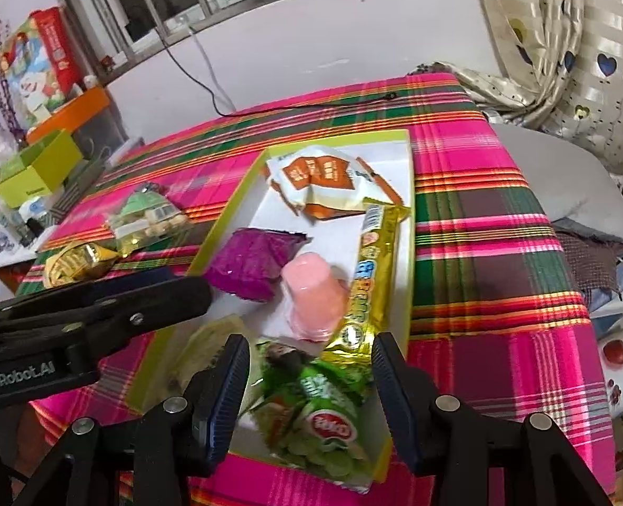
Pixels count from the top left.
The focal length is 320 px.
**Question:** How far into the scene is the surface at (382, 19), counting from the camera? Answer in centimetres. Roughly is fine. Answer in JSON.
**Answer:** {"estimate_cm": 55}

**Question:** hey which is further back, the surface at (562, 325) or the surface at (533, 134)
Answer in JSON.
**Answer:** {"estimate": "surface at (533, 134)"}

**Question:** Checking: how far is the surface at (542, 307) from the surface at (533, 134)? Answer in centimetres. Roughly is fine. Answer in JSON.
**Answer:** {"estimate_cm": 57}

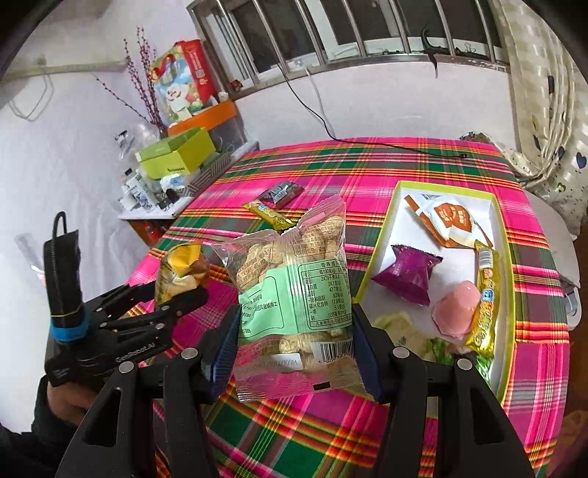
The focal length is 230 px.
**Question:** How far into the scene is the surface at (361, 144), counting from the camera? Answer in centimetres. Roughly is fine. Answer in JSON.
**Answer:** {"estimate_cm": 50}

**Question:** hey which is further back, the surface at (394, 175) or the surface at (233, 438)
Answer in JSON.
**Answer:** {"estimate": "surface at (394, 175)"}

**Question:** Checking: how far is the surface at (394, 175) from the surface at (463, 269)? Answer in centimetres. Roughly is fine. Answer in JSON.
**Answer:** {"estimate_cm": 23}

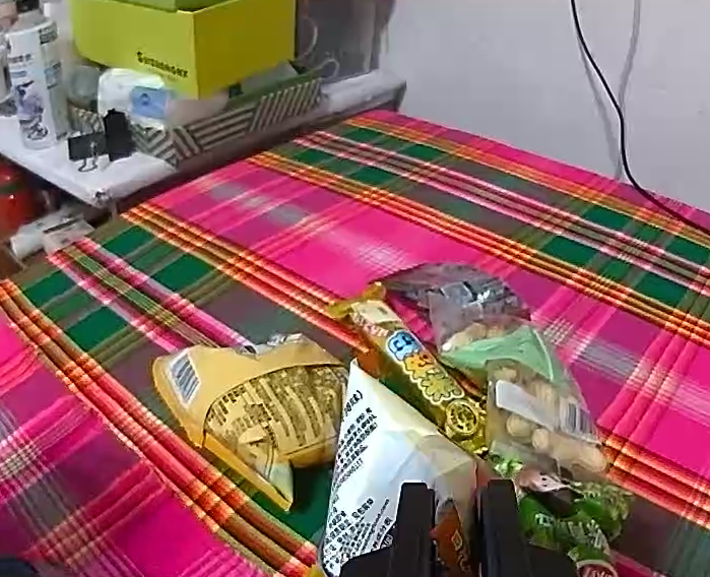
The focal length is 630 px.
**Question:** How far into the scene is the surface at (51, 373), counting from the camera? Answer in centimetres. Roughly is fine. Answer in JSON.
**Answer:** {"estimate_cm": 35}

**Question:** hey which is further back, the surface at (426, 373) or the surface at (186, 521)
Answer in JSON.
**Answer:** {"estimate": "surface at (426, 373)"}

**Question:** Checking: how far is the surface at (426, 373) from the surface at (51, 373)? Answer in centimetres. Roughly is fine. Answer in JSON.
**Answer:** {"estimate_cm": 23}

